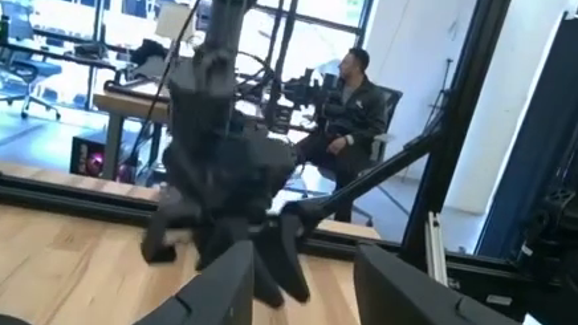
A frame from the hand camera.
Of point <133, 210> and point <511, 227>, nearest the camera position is point <133, 210>.
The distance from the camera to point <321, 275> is 2 feet.
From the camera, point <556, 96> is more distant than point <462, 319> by 9 feet.
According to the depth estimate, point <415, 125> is 14 feet from the camera.
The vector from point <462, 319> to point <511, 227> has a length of 10 feet.
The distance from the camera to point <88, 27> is 13 feet.
